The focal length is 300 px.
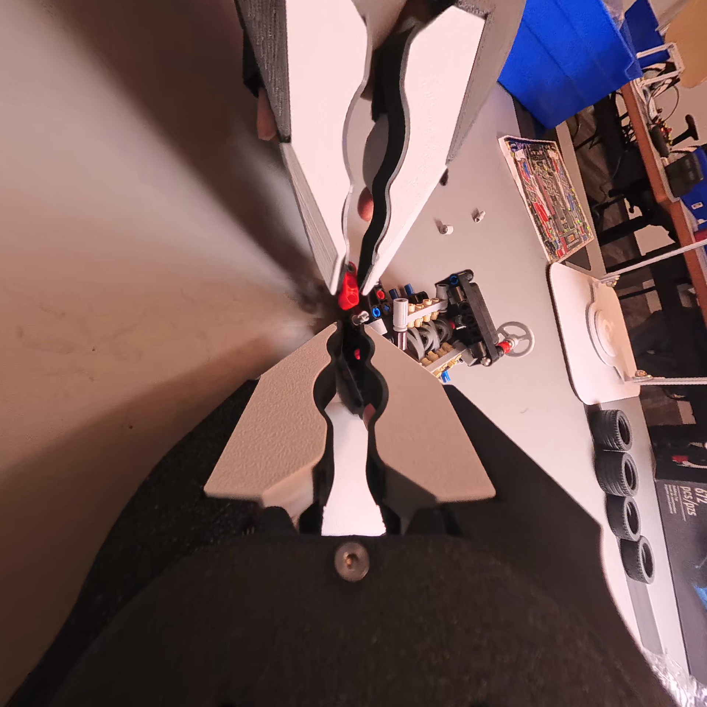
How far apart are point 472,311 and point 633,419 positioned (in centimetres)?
41.1

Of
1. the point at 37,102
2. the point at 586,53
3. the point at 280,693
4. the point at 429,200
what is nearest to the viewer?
the point at 280,693

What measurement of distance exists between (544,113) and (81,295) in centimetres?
57.3

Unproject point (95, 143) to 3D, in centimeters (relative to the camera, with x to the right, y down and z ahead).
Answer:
(-10.7, -8.7, 12.3)

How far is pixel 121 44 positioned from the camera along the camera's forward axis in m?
0.136

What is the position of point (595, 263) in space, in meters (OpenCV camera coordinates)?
(0.364, -0.136, 0.447)

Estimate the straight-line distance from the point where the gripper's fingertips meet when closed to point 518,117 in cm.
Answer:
44.2

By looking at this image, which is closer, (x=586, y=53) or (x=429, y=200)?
(x=429, y=200)

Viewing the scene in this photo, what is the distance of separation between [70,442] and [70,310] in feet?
0.153

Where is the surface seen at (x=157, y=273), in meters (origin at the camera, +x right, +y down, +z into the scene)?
(-0.083, -0.034, 0.125)

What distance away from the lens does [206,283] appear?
136 mm

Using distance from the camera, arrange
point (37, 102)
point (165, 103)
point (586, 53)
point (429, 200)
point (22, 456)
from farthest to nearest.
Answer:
point (586, 53) > point (429, 200) > point (165, 103) > point (37, 102) > point (22, 456)

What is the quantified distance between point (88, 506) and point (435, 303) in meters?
0.173

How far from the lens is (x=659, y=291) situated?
1.264 metres

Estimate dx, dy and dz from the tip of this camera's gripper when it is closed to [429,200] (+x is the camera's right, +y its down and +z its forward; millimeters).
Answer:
(63, -112, 92)

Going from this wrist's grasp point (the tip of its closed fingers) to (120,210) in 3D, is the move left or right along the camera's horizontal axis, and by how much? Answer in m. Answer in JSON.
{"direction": "left", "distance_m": 0.097}

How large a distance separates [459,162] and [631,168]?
161.6 centimetres

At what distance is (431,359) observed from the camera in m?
0.166

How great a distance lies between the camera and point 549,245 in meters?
0.363

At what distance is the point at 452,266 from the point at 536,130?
35.5 centimetres

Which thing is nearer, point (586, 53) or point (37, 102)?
point (37, 102)

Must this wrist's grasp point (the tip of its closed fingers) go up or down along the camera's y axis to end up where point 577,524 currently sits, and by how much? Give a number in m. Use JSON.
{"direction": "down", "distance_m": 0.048}

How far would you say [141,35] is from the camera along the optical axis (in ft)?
0.466

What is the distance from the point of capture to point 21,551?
0.090m

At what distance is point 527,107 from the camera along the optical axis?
1.342 ft

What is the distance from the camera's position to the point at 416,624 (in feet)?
0.141
